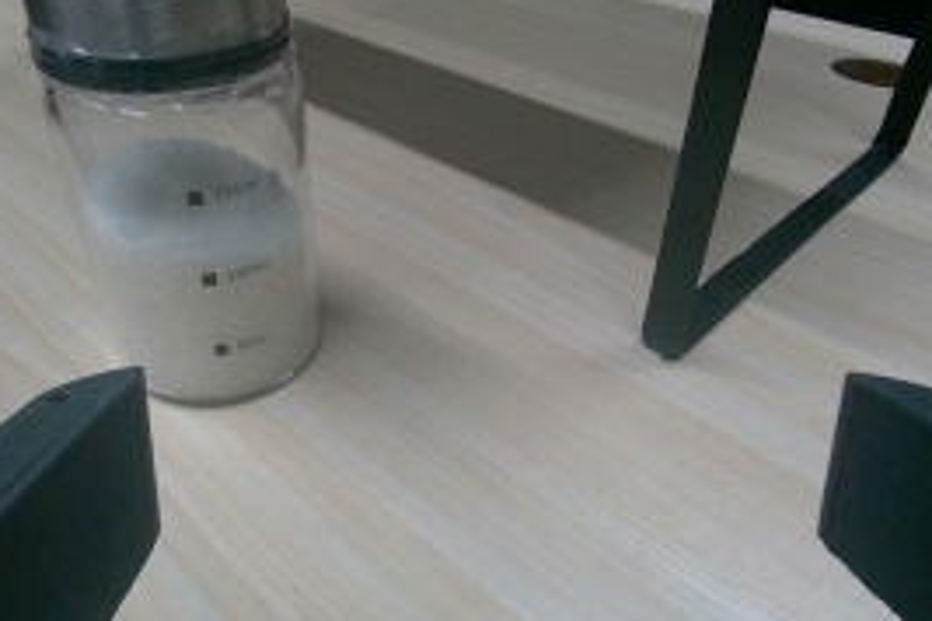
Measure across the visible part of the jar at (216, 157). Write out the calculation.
True size ≈ 5.9 cm
Opposite edges: (78, 181), (305, 143)
Size in pixels = √((305 − 78)² + (181 − 143)²) = 230 px
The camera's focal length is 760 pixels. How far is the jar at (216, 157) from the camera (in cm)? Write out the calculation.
Depth = focal length × true size / size in pixels = 760 × 5.9 / 230 = 19.5 cm
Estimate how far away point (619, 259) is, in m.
0.291
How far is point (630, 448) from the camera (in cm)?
21.5
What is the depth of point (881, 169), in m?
0.346
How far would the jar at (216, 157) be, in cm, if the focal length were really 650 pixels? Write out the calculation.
Depth = focal length × true size / size in pixels = 650 × 5.9 / 230 = 16.7 cm
